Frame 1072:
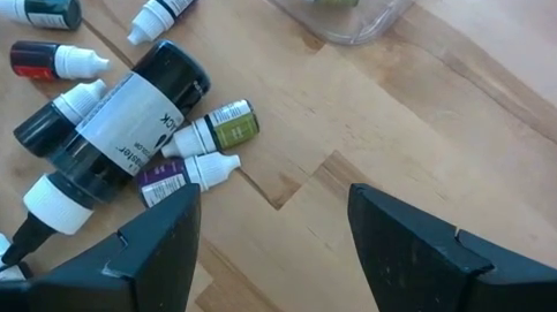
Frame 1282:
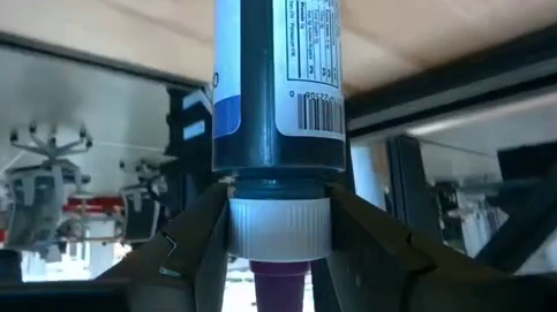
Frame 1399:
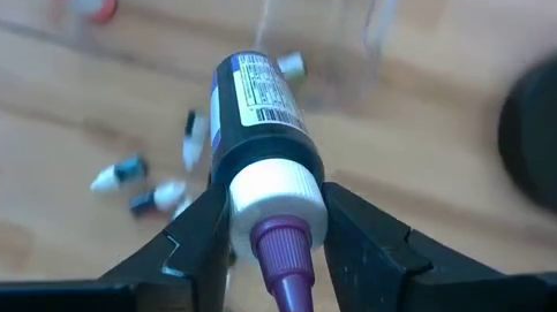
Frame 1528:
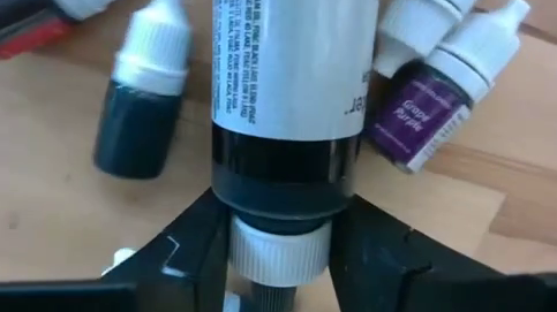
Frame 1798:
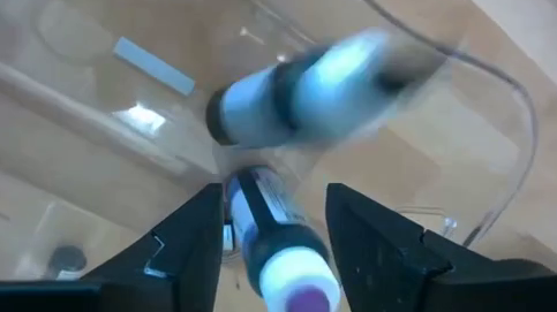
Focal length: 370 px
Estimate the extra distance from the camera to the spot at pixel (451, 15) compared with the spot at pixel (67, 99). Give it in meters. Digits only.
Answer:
0.038
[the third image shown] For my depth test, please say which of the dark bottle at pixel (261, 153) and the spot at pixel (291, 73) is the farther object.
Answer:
spot at pixel (291, 73)
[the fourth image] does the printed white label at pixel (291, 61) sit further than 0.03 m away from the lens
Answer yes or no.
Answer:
Yes.
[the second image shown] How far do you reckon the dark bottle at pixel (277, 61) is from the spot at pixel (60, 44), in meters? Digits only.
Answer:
0.155
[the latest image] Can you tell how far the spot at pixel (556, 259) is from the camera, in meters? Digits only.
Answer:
0.315
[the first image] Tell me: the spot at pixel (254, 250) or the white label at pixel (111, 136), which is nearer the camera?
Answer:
white label at pixel (111, 136)
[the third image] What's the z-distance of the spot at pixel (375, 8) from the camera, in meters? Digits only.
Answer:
0.321
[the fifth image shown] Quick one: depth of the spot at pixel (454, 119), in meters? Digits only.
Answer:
0.247
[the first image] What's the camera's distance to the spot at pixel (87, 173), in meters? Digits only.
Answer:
0.153
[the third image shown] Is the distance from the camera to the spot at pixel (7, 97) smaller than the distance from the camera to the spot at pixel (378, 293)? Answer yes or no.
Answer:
No.
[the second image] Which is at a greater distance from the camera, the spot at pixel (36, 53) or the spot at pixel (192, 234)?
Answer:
spot at pixel (36, 53)
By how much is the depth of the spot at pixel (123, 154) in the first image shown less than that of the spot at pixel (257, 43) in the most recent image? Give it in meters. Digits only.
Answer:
0.041
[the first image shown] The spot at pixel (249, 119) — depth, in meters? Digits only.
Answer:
0.180
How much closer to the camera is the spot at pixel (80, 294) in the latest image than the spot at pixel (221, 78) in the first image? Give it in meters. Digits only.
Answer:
0.168
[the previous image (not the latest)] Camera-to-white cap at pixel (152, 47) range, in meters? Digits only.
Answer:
0.084
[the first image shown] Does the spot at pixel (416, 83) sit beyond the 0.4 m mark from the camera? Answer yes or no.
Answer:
No.
